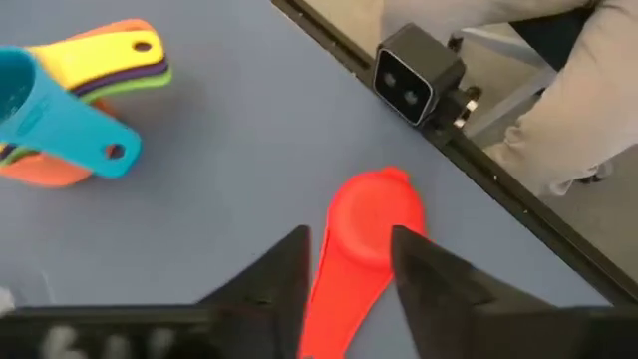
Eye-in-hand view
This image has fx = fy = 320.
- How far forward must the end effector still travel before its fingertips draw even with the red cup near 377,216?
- Moving straight along its axis, the tool tip reaches the level of the red cup near 377,216 after 0.075 m.
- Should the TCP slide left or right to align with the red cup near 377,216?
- To grasp the red cup near 377,216, the jaws have to slide right.
